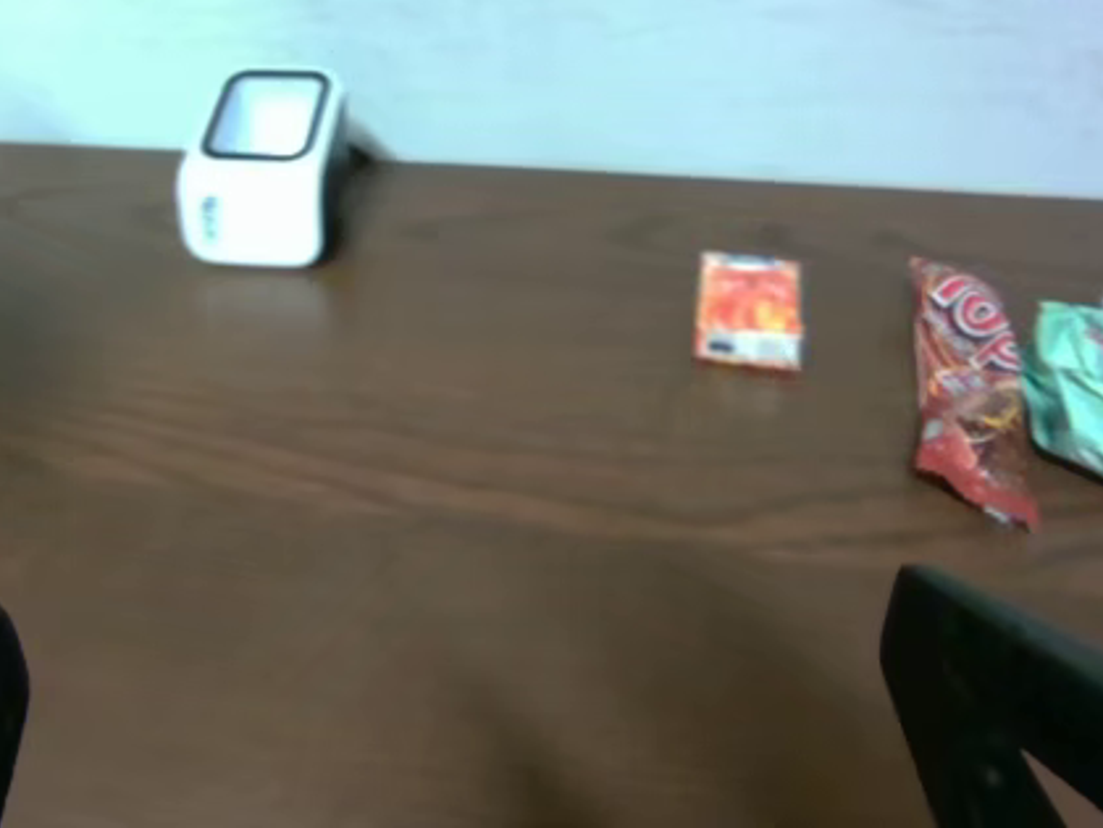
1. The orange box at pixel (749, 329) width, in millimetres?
51 millimetres wide.
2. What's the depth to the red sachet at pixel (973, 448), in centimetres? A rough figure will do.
About 36 centimetres from the camera.
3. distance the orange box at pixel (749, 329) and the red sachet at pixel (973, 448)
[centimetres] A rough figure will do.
About 11 centimetres apart.
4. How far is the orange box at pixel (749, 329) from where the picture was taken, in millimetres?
The camera is 430 millimetres from the orange box at pixel (749, 329).
